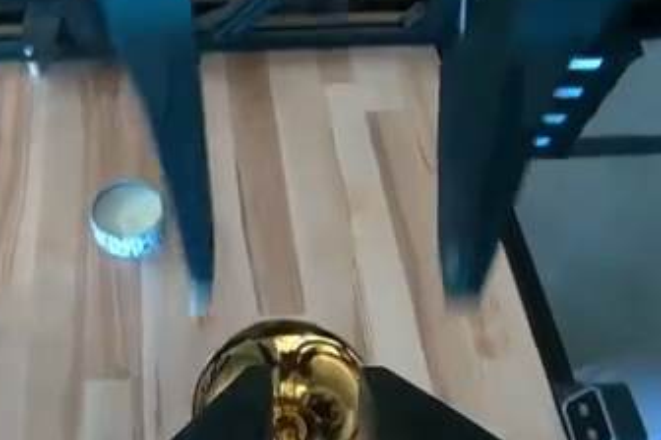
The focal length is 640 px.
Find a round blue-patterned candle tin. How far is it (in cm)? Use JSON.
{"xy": [128, 207], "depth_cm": 52.7}
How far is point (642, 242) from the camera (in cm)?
170.3
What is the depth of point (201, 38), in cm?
65.0
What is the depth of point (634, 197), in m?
1.78
